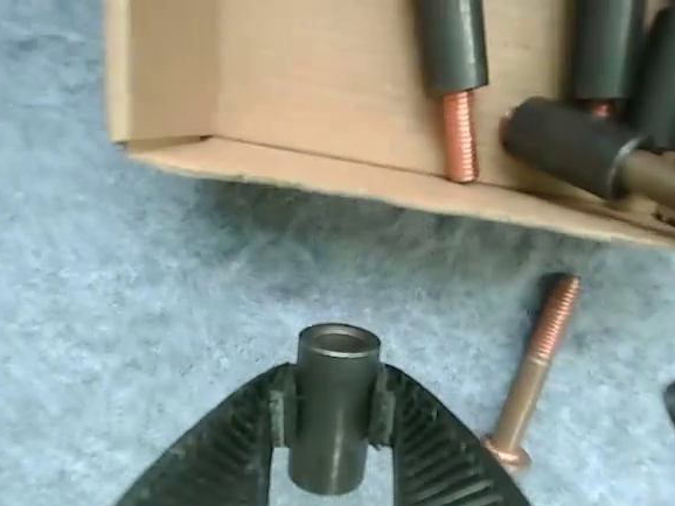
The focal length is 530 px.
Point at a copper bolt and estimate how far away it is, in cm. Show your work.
Pixel: (457, 104)
Edges: (457, 92), (463, 182)
Apparent size = √((463 - 457)² + (182 - 92)²) = 90 px
True size ≈ 2.4 cm
Distance from the camera = focal length · true size / apparent size = 530 · 2.4 / 90 = 14.1 cm
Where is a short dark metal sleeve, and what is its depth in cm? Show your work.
Pixel: (449, 23)
Edges: (421, 47), (485, 42)
Apparent size = √((485 - 421)² + (47 - 42)²) = 64 px
True size ≈ 1.6 cm
Distance from the camera = focal length · true size / apparent size = 530 · 1.6 / 64 = 13.2 cm
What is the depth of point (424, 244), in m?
0.170
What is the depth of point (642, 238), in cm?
11.9
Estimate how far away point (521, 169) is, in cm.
15.8
